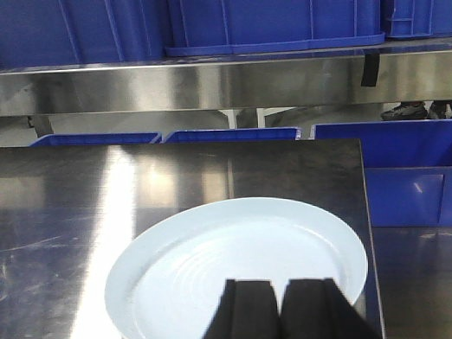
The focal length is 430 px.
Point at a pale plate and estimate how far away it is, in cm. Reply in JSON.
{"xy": [166, 280], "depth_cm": 32.5}
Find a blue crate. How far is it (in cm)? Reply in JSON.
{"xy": [435, 172], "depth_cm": 101.1}
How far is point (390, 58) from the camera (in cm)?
50.2
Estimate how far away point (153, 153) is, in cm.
56.8
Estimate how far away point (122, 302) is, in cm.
29.6
